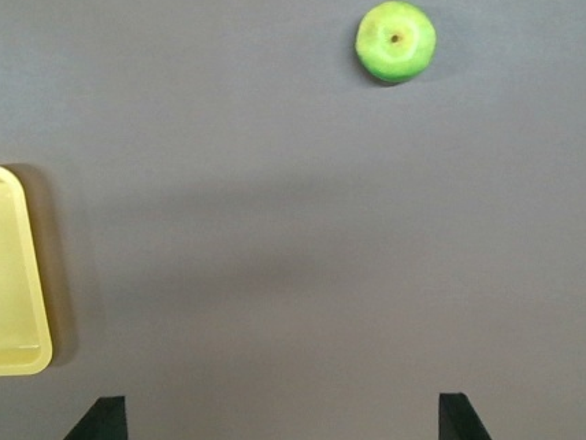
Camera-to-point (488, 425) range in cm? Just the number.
66.4
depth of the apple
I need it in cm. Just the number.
51.5
